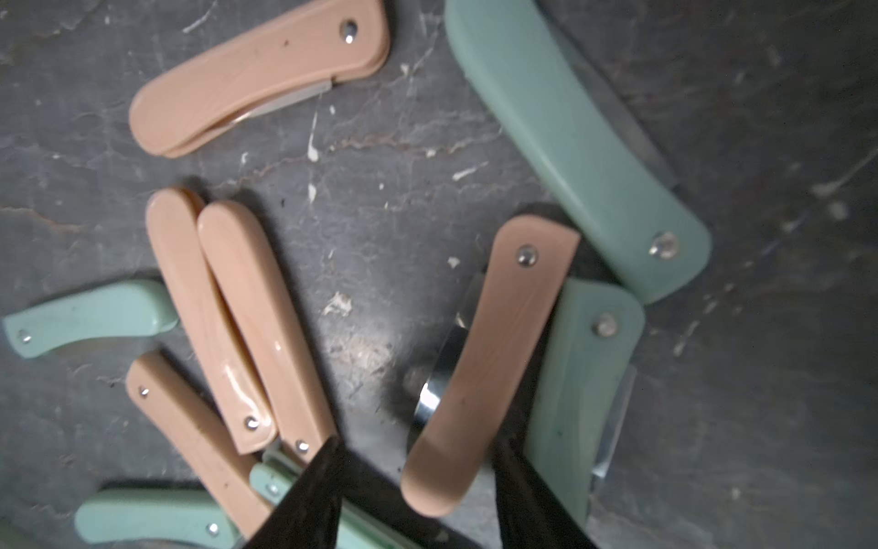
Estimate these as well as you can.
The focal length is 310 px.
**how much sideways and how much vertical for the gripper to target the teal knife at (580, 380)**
right: 4.5cm and up: 2.3cm

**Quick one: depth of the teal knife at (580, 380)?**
8.8cm

